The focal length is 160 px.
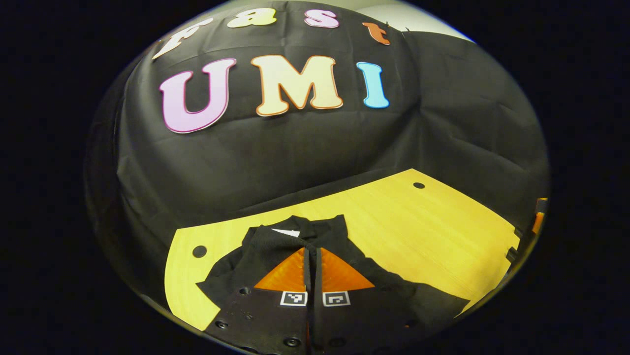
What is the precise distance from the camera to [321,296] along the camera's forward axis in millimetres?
65

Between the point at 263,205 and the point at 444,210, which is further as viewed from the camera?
the point at 263,205

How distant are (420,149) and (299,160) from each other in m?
0.69

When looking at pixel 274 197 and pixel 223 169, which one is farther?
pixel 274 197

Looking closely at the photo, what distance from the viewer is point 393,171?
27.76 inches

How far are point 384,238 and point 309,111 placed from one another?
1.695 ft

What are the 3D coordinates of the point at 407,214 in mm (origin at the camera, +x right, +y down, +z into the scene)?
(283, 121, 406)

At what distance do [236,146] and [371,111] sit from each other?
56.6 centimetres

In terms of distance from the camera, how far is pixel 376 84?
539mm

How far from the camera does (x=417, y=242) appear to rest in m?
0.29

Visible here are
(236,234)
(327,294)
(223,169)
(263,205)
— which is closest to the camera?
(327,294)

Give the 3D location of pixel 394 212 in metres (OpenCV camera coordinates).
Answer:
(0.245, 0.117, 0.424)

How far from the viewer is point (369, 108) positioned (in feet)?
1.90

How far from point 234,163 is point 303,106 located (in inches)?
13.14

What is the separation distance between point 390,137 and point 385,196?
355 millimetres

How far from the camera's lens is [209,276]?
214 mm

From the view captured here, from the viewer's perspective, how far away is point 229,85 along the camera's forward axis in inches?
14.71

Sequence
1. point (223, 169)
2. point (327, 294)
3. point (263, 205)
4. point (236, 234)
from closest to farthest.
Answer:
point (327, 294) → point (236, 234) → point (223, 169) → point (263, 205)

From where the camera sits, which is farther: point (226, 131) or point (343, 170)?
point (343, 170)

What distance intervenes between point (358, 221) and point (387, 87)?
0.69 m

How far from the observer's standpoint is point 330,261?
109 millimetres

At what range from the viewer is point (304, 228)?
381 mm

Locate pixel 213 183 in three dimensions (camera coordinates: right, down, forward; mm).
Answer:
(-363, 18, 477)
